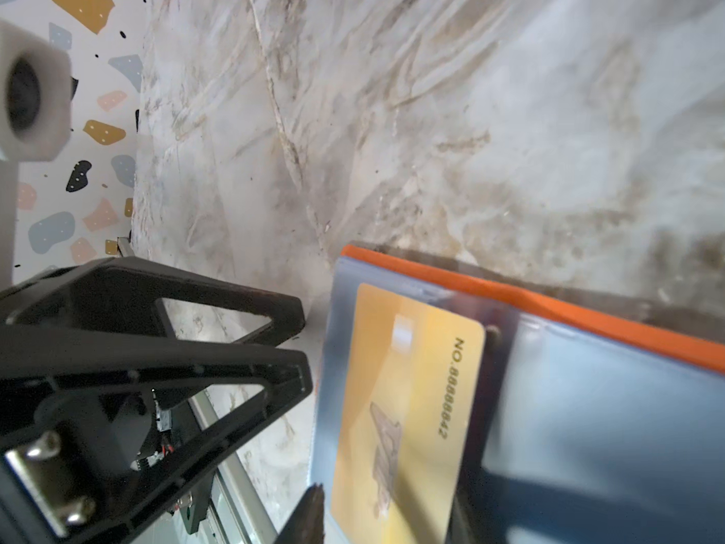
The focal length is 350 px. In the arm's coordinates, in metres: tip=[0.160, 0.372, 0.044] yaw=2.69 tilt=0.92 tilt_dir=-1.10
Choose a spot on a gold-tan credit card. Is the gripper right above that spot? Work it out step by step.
Gold-tan credit card: pixel (416, 352)
Where the gripper would land: (404, 493)
Error right in the image: about 0.006 m
Error up in the image: about 0.038 m
Image right, in the arm's axes = (cos(yaw), sin(yaw)) = (cos(2.69), sin(2.69)) = (-0.900, 0.436)
Image up, in the arm's axes = (-sin(yaw), cos(yaw)) = (-0.436, -0.900)
Move = error right * image right + error up * image up = 0.006 * (-0.900, 0.436) + 0.038 * (-0.436, -0.900) = (-0.022, -0.032) m
Target = tip + move = (0.160, 0.372) + (-0.022, -0.032) = (0.138, 0.340) m
Length of the move = sqrt((-0.022)^2 + (-0.032)^2) = 0.039 m
Lined up (within 0.02 m)? 0.039 >= 0.02, so no
